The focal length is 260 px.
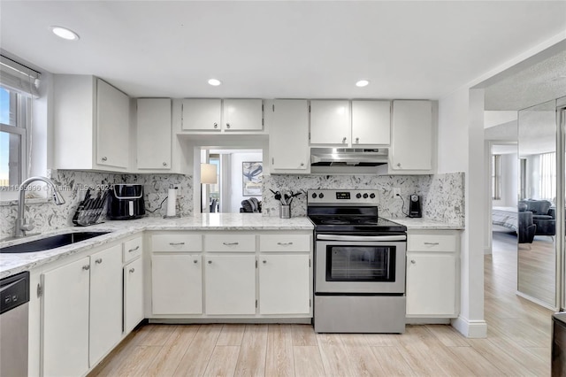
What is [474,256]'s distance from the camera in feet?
7.28

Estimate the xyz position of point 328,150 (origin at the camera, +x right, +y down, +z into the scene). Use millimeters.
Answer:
(456, -376, 2559)

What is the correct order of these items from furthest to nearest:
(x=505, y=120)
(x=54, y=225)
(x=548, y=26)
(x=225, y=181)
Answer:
(x=225, y=181), (x=505, y=120), (x=54, y=225), (x=548, y=26)

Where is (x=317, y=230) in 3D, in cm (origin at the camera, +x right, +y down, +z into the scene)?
(30, 37, 225)

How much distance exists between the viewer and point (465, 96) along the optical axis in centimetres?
226

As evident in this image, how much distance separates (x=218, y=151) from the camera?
614 cm

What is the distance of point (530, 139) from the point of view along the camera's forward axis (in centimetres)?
287

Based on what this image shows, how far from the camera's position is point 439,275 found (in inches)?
90.5

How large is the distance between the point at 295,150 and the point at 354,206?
909mm

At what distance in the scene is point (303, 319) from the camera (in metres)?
2.37

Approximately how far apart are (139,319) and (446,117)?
3.39 m

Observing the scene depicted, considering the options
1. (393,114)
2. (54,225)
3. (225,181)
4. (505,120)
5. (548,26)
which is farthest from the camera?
(225,181)

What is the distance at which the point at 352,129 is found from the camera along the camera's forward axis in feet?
8.58

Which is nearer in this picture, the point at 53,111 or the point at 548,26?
the point at 548,26

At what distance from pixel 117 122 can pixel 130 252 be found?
1209 millimetres

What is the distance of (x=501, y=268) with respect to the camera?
391cm

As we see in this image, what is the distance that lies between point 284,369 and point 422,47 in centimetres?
237

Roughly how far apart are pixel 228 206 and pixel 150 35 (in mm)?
5460

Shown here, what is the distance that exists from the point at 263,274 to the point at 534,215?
10.4ft

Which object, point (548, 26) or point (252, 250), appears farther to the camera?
point (252, 250)

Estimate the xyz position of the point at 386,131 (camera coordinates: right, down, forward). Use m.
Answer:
(1.06, -0.58, 2.62)

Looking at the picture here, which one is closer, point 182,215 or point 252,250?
point 252,250

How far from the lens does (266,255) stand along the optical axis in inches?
90.0
